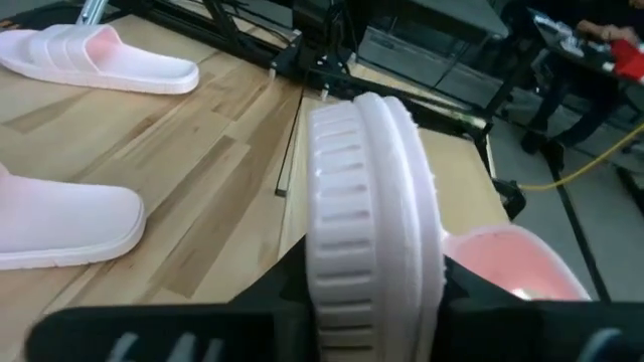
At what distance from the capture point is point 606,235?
219.6 cm

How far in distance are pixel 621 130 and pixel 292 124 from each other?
3.792 meters

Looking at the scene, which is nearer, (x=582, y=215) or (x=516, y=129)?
(x=582, y=215)

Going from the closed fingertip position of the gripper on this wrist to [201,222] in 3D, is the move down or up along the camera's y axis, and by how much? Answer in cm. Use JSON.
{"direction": "down", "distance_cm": 2.7}

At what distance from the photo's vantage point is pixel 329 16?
1.796 feet

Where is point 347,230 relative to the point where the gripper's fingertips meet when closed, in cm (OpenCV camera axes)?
(-0.7, -0.8, -4.2)

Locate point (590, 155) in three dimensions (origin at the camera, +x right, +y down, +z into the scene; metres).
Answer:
(2.322, -0.238, 2.864)

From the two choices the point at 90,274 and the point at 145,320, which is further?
the point at 90,274

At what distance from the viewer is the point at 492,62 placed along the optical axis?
3171 millimetres

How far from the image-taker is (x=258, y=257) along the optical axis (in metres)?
0.356

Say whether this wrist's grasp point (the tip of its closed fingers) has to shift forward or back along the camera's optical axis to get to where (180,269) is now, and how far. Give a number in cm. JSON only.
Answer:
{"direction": "forward", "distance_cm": 21.3}

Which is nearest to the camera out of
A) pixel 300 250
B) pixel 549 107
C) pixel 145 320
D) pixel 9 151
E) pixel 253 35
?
pixel 145 320

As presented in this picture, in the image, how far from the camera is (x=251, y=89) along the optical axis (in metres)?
0.573

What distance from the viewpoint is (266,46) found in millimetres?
656

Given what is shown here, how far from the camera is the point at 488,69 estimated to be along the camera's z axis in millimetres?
3219

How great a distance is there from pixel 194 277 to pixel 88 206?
0.399 feet

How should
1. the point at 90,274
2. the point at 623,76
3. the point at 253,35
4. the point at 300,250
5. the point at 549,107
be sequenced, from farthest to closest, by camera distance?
the point at 549,107, the point at 623,76, the point at 253,35, the point at 90,274, the point at 300,250

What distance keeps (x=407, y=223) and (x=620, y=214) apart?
3236 mm

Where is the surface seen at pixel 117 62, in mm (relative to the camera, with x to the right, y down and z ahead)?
(-311, -175, 473)

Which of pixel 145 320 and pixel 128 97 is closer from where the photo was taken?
pixel 145 320

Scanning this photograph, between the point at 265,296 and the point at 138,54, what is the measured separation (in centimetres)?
56.9

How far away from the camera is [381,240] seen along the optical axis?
2.60 inches

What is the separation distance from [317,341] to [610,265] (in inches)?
103.21

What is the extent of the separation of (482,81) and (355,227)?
366.7 centimetres

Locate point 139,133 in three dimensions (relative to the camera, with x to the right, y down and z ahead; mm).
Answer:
(-252, -65, 429)

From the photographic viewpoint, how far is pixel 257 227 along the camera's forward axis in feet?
1.254

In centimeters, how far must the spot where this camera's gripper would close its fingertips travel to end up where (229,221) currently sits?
29.7
